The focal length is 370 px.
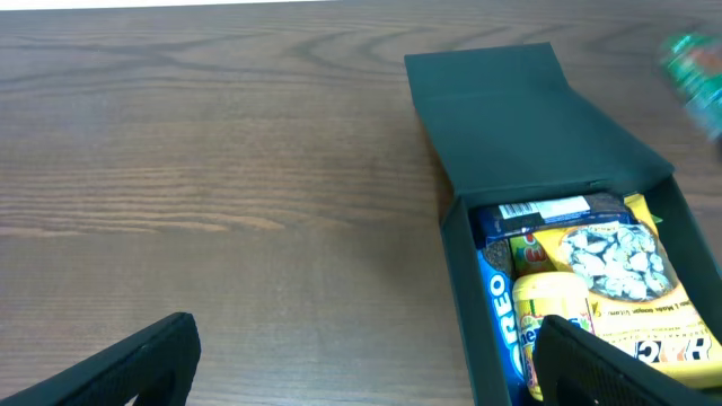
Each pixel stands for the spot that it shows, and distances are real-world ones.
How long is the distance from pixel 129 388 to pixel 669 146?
0.552 m

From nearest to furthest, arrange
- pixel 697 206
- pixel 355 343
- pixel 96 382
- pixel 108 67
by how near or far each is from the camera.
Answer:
pixel 96 382, pixel 355 343, pixel 697 206, pixel 108 67

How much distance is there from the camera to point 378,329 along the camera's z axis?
349 mm

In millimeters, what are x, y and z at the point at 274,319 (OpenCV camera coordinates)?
(-86, 112, 353)

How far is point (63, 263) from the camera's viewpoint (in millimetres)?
377

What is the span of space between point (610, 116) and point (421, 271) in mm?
311

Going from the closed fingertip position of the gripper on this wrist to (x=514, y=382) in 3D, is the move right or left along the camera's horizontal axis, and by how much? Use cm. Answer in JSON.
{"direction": "right", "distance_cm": 12.4}

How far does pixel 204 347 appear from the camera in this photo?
0.344 metres

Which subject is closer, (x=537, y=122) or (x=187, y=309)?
(x=187, y=309)

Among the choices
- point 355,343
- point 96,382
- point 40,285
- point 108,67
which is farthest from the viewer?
point 108,67

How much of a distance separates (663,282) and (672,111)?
0.268m

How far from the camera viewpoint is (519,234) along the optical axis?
12.55 inches

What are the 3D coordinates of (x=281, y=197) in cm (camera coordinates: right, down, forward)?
(-9.0, -0.6, 40.4)

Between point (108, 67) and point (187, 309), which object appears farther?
point (108, 67)

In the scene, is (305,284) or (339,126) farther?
(339,126)

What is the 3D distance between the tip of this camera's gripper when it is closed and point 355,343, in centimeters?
26.8

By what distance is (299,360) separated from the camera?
0.339 metres

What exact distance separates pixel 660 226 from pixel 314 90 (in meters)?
0.397

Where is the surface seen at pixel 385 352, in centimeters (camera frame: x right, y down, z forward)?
(2.0, 13.9, 34.1)

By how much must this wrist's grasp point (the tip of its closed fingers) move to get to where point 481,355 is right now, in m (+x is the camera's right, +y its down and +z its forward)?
(0.100, 0.094, 0.210)

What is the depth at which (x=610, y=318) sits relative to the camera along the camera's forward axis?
0.292m

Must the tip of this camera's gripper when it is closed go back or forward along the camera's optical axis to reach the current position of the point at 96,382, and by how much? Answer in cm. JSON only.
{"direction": "back", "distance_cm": 3.4}

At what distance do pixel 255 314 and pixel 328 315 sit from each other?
72 millimetres

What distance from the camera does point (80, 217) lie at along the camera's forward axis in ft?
1.303

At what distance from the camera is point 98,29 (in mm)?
509

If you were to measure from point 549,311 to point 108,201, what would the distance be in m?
0.452

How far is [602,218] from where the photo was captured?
320 millimetres
